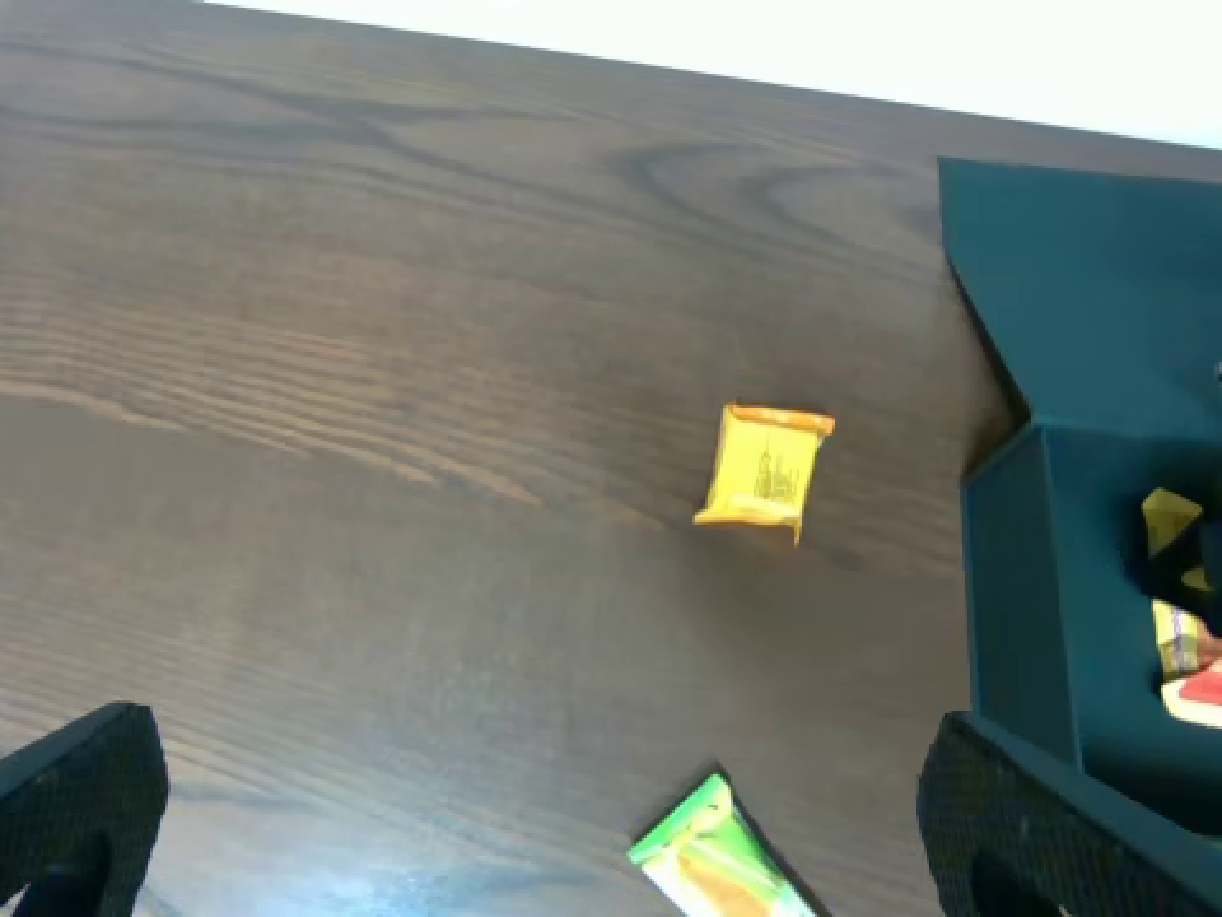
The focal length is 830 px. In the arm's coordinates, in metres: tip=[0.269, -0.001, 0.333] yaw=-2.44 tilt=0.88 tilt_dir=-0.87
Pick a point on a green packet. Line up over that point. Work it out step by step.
Green packet: at (701, 854)
Spot straight below the gripper: (534, 810)
Gap right in the picture ≈ 0.078 m
Gap up in the picture ≈ -0.019 m
Picture right, in the arm's axes = (cos(yaw), sin(yaw)) = (cos(-2.44), sin(-2.44)) = (-0.764, -0.645)
Picture up, in the arm's axes = (-sin(yaw), cos(yaw)) = (0.645, -0.764)
Move = gap right × picture right + gap up × picture up = 0.078 × (-0.764, -0.645) + (-0.019) × (0.645, -0.764) = (-0.072, -0.036) m
Target = tip + move = (0.269, -0.001) + (-0.072, -0.036) = (0.197, -0.037) m
Length of the move = √((-0.072)² + (-0.036)²) = 0.080 m
Lined up before moving (within 0.02 m)? 0.080 ≥ 0.02, so no
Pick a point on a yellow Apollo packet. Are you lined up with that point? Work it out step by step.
Yellow Apollo packet: at (770, 436)
Spot straight below the gripper: (534, 810)
Gap right in the picture ≈ 0.129 m
Gap up in the picture ≈ 0.190 m
Picture right, in the arm's axes = (cos(yaw), sin(yaw)) = (cos(-2.44), sin(-2.44)) = (-0.764, -0.645)
Picture up, in the arm's axes = (-sin(yaw), cos(yaw)) = (0.645, -0.764)
Move = gap right × picture right + gap up × picture up = 0.129 × (-0.764, -0.645) + 0.190 × (0.645, -0.764) = (0.024, -0.228) m
Target = tip + move = (0.269, -0.001) + (0.024, -0.228) = (0.293, -0.229) m
Length of the move = √(0.024² + (-0.228)²) = 0.229 m
Lined up (within 0.02 m)? 0.229 ≥ 0.02, so no
